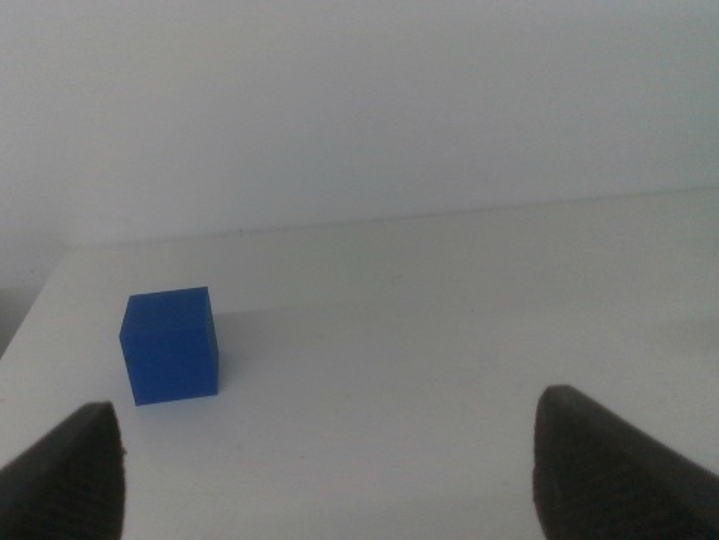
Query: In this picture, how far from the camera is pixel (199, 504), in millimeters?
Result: It's roughly 336 millimeters from the lens.
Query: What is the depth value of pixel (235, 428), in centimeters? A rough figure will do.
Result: Pixel (235, 428) sits about 39 centimeters away.
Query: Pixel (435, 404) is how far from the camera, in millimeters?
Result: 399 millimeters.
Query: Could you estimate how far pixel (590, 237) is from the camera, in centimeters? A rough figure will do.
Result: 59 centimeters from the camera.
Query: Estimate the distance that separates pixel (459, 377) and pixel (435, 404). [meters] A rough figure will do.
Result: The distance is about 0.03 meters.
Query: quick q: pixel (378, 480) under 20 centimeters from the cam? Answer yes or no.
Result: no
